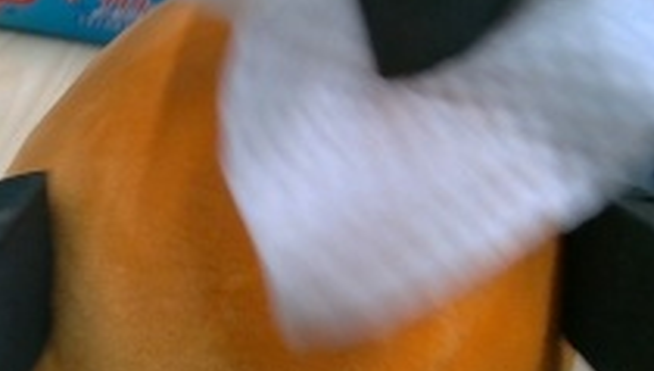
the spot at x=375, y=91 depth value: 9.0 cm
the spot at x=213, y=51 depth value: 10.1 cm
the spot at x=154, y=269 depth value: 8.1 cm
the spot at x=213, y=282 depth value: 7.9 cm
the spot at x=437, y=48 depth value: 8.5 cm
